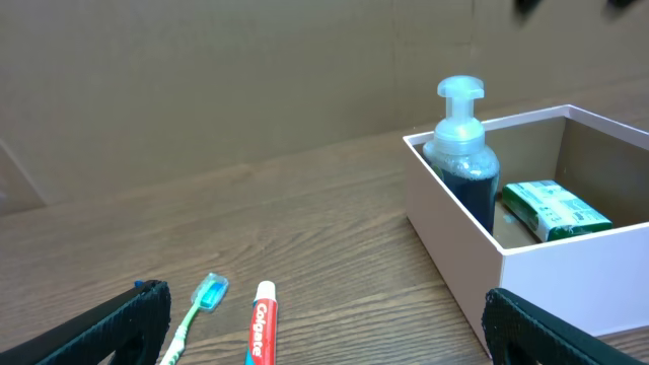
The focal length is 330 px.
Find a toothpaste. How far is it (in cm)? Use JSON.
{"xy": [263, 324], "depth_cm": 27.2}
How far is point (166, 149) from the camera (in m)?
0.57
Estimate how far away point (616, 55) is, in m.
0.63
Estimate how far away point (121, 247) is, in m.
0.44
